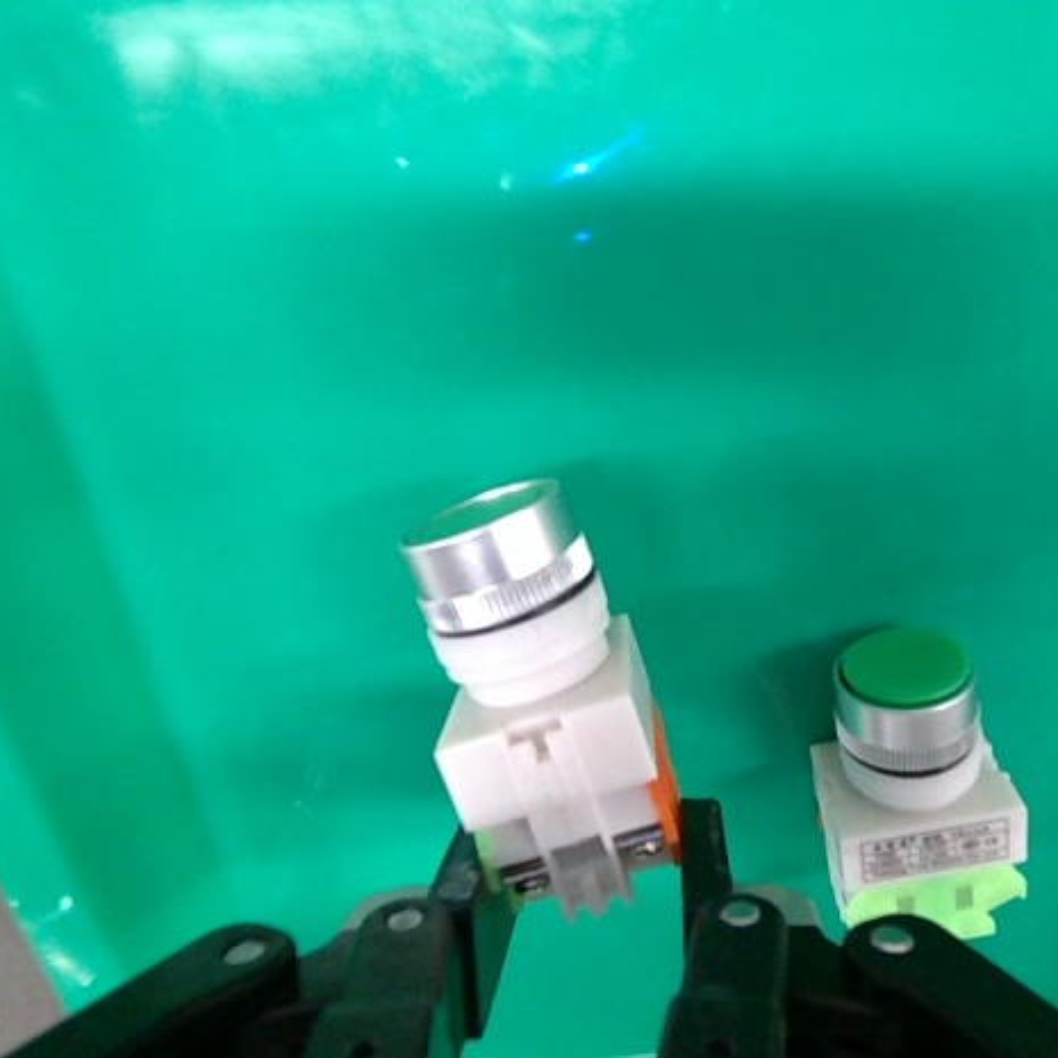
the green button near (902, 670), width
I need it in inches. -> 0.9 inches
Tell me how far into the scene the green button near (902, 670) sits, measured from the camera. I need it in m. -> 0.169 metres
